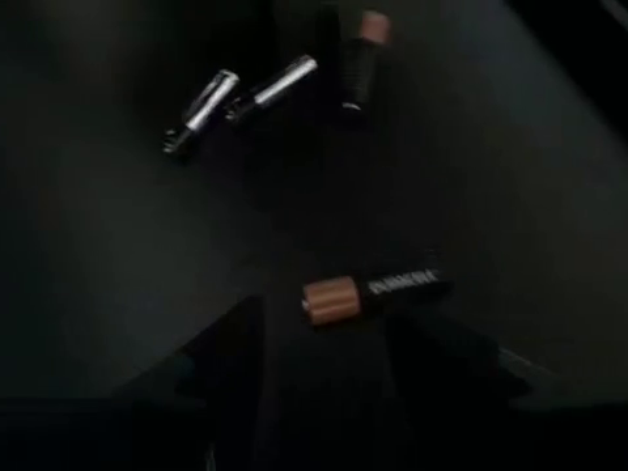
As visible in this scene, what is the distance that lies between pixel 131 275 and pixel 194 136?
6.2cm

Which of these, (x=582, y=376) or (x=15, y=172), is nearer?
(x=582, y=376)

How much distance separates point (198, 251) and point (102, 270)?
36 mm

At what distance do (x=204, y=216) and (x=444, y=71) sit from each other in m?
0.121

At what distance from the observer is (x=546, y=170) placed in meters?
0.172

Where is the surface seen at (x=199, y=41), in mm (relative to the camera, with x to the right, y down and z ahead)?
(-54, -91, 196)

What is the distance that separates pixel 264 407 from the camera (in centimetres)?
13.7

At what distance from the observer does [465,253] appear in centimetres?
15.8

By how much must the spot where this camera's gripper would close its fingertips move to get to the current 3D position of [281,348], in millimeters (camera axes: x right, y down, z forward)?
(-13, 19, 35)

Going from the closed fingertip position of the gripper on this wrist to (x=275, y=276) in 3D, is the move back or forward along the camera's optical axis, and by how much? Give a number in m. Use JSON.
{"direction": "forward", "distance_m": 0.044}

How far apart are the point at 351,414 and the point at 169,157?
120 millimetres

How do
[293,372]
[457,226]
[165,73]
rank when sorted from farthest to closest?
[165,73] > [457,226] > [293,372]

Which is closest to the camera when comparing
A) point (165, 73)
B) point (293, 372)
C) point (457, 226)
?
point (293, 372)

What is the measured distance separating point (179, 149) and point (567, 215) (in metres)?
0.152

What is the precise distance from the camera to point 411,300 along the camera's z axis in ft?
0.497

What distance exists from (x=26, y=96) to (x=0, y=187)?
4.7 cm

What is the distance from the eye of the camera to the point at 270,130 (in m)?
0.178

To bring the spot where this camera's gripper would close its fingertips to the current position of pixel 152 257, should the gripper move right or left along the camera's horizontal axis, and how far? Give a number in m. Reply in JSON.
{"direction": "left", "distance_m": 0.063}

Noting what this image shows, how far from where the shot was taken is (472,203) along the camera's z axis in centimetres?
16.6

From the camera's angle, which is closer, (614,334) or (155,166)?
(614,334)

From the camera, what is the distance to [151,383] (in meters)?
0.063

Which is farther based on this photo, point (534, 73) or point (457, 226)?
point (534, 73)

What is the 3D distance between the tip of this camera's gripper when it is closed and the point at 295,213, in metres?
0.061

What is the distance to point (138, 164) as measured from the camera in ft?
0.560

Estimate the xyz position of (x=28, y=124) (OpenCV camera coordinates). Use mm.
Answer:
(-126, -49, 178)

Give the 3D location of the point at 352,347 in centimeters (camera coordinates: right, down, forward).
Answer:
(1.3, 3.8, 14.5)

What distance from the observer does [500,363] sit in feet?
0.232
